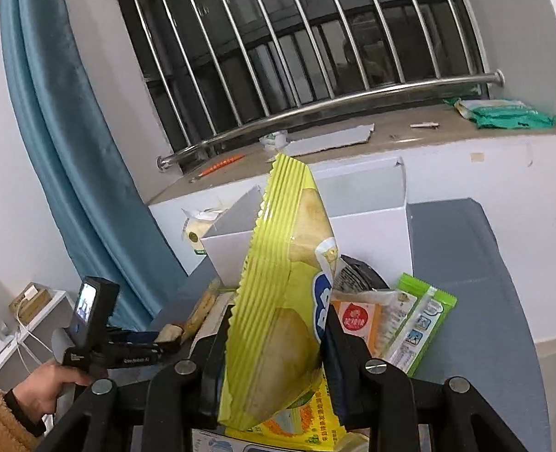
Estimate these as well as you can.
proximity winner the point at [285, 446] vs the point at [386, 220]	point at [285, 446]
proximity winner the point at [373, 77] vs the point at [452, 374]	point at [452, 374]
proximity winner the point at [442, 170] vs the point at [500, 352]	point at [500, 352]
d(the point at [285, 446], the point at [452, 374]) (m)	0.175
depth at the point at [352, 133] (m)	0.724
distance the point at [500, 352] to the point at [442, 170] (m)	0.382
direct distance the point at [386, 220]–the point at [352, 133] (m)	0.495
